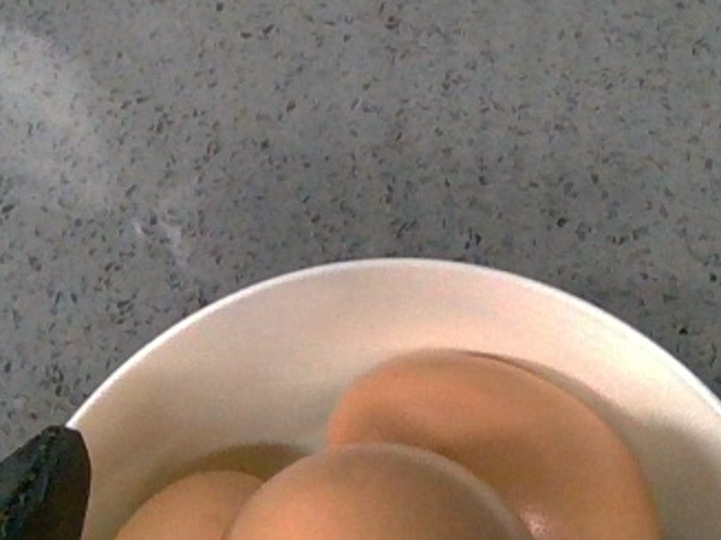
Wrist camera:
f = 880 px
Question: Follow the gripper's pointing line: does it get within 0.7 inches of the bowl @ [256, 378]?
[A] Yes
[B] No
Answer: [B]

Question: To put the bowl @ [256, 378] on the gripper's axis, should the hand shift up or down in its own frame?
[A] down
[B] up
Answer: [A]

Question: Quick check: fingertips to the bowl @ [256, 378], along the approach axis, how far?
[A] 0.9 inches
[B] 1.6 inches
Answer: [B]

